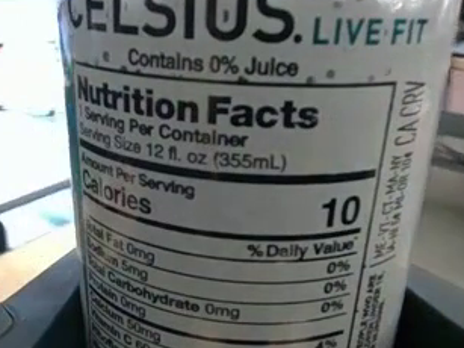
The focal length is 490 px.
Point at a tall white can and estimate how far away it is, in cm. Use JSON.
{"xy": [259, 31], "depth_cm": 5.1}
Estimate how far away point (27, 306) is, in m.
0.074
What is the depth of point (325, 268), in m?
0.062
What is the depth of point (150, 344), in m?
0.068
